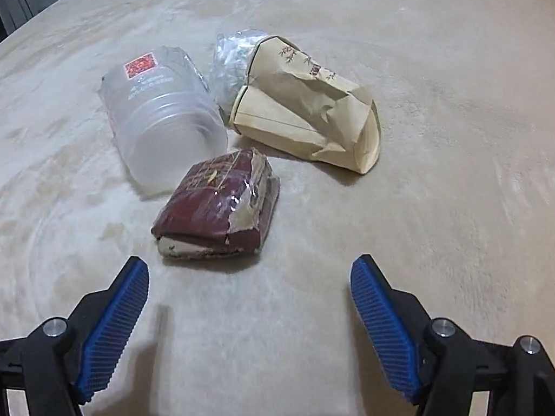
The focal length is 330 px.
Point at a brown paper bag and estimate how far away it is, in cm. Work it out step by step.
Position in the image: (294, 106)
Edges: (247, 80), (380, 135)
Apparent size = √((380 − 247)² + (135 − 80)²) = 144 px
Actual size ≈ 8.7 cm
Depth = focal length × actual size ÷ apparent size = 330 × 8.7 ÷ 144 = 19.9 cm
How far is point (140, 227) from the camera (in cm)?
17.6
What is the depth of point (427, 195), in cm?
15.9
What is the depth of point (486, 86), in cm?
21.0
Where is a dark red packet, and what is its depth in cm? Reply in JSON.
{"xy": [219, 210], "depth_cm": 14.3}
